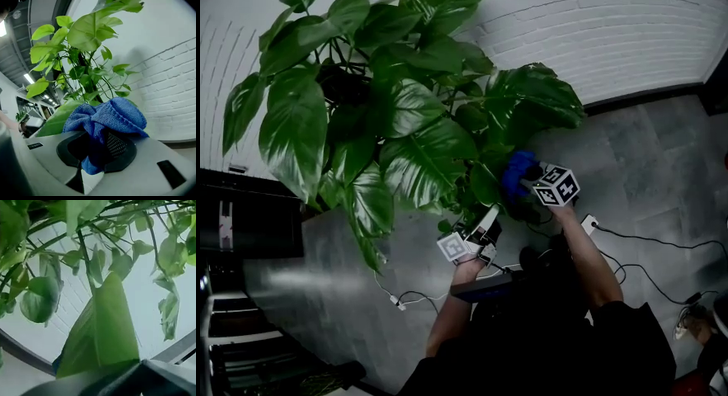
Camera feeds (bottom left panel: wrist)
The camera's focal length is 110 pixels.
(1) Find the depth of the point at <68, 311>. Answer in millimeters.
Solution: 801 mm.
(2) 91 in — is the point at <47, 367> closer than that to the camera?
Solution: Yes.
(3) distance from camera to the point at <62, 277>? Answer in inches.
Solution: 26 in.
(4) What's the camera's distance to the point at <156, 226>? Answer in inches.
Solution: 23 in.
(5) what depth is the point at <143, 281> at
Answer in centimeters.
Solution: 76 cm.
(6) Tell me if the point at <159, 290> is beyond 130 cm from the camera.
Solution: No.
